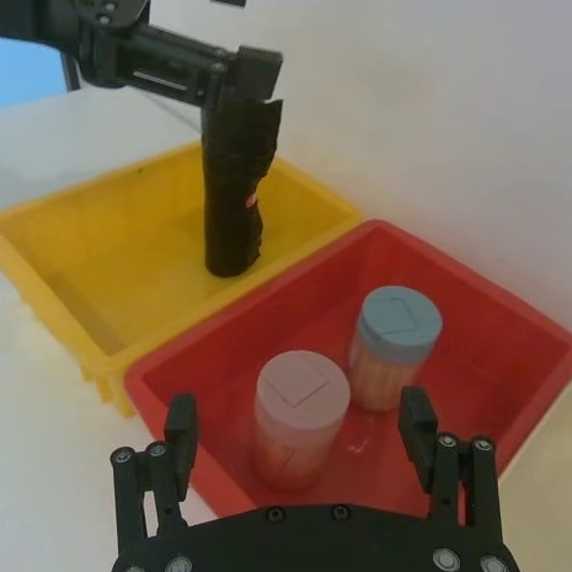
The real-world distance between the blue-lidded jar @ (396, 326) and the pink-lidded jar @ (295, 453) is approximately 9.7 centimeters.
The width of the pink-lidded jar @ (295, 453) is 4.8 centimeters.
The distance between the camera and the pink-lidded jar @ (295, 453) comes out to 25.8 centimeters.
